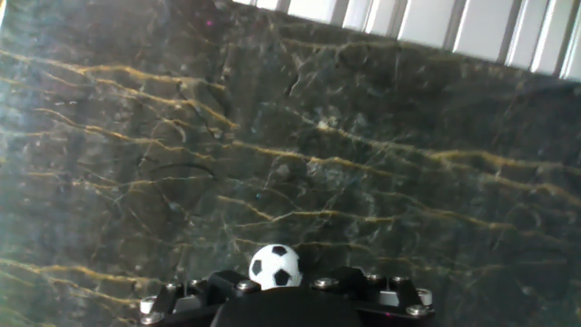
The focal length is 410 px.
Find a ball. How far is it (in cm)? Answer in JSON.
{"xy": [273, 271], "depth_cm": 26.1}
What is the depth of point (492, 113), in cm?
29.4
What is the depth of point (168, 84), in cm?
29.4
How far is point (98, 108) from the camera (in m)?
0.295
